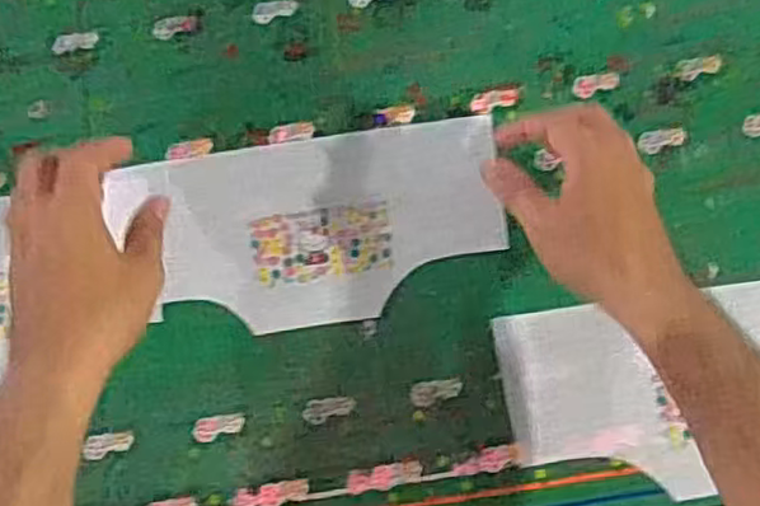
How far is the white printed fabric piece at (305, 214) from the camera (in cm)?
60.1
